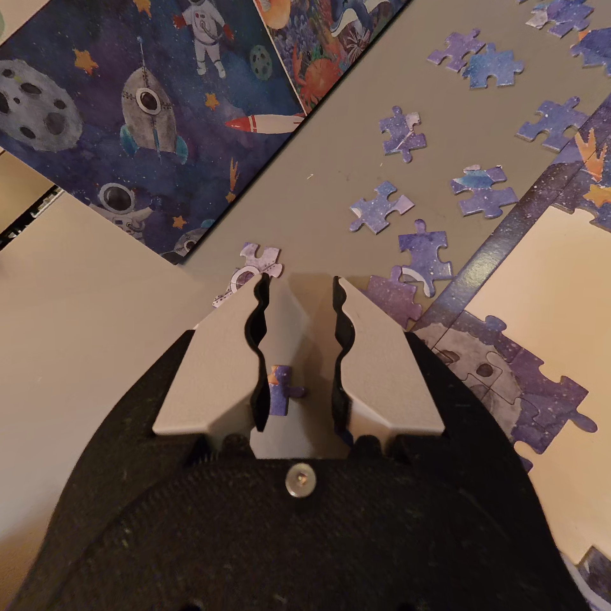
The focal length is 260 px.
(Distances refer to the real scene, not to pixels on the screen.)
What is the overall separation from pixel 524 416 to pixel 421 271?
0.287 ft

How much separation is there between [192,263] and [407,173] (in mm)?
162

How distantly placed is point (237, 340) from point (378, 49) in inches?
10.31

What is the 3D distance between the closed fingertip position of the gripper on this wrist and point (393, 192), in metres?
0.086

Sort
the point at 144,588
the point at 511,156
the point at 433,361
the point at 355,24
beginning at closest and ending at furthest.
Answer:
1. the point at 144,588
2. the point at 433,361
3. the point at 511,156
4. the point at 355,24

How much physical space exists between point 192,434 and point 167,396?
0.015m

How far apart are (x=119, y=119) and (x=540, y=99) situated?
0.257m

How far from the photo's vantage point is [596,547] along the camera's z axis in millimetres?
107

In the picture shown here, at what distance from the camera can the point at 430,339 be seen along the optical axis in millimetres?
142

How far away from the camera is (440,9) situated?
8.10 inches

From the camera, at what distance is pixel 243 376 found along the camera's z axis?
0.077 meters

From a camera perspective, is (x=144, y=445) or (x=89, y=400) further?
(x=89, y=400)

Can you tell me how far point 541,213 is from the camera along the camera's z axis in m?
0.148

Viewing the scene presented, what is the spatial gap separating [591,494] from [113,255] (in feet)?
1.031

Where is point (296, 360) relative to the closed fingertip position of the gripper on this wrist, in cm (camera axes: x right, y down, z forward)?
(-0.5, 4.7, 0.0)

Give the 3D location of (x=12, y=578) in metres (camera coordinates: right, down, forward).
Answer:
(-0.169, 0.158, 0.148)

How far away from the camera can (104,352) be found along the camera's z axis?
17.9 cm

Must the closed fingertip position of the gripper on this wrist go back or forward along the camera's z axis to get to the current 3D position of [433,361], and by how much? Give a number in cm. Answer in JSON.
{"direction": "back", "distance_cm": 7.0}

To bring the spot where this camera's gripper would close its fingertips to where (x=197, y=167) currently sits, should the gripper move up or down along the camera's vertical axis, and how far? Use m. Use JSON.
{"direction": "up", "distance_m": 0.074}

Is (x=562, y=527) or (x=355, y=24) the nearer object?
(x=562, y=527)

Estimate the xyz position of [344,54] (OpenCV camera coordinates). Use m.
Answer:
(0.030, -0.192, 0.197)

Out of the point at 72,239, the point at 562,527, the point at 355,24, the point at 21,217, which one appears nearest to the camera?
the point at 562,527

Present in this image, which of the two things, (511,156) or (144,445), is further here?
(511,156)

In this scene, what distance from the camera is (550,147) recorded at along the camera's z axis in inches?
6.19

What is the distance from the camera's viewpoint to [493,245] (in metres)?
0.149

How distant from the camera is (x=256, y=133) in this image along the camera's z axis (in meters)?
0.179

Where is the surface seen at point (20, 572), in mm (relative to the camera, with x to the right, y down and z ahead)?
(-165, 154, 148)
